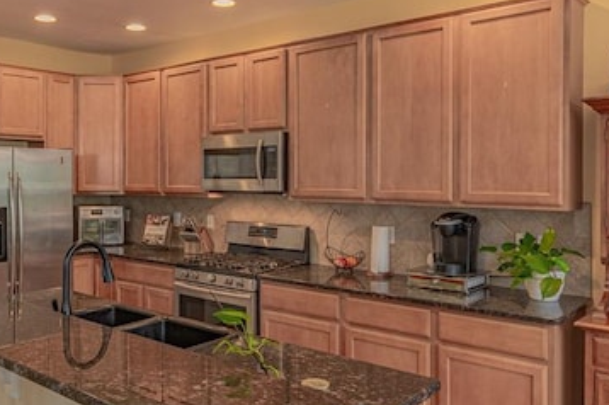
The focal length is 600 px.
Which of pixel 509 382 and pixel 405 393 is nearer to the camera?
pixel 405 393

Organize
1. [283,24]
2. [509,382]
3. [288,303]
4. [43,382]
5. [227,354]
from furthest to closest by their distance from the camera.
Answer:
[283,24] > [288,303] > [509,382] > [227,354] > [43,382]

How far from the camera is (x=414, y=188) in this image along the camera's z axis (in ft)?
11.4

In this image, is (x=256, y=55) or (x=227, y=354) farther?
(x=256, y=55)

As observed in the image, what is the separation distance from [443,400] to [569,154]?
4.42 feet

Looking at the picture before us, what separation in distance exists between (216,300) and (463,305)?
1622 mm

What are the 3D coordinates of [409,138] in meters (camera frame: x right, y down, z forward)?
(0.57, -0.36, 3.48)

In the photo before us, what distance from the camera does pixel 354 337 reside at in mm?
3360

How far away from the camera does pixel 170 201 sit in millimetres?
5165

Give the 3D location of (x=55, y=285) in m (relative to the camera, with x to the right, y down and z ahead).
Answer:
(-1.89, 0.63, 4.33)

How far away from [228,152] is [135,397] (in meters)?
3.11

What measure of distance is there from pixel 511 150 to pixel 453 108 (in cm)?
38

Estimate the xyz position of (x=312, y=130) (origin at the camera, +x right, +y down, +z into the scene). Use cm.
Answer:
(4, -47, 387)

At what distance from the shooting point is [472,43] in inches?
128

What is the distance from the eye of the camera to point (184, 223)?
5059 millimetres

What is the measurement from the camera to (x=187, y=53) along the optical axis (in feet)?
16.3

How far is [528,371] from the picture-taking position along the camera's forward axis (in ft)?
9.47

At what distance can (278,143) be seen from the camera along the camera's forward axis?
13.2 feet

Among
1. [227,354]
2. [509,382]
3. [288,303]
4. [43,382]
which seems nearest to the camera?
[43,382]

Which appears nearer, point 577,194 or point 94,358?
point 94,358

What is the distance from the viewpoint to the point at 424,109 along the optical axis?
3.42 metres

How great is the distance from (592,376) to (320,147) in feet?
6.20

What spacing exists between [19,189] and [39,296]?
6.71 feet
